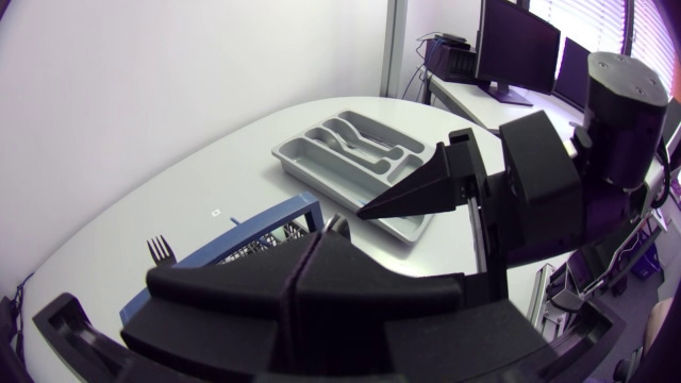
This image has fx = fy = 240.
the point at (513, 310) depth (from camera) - 0.032 meters
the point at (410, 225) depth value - 0.437 meters
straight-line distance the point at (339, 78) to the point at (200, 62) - 0.624 meters
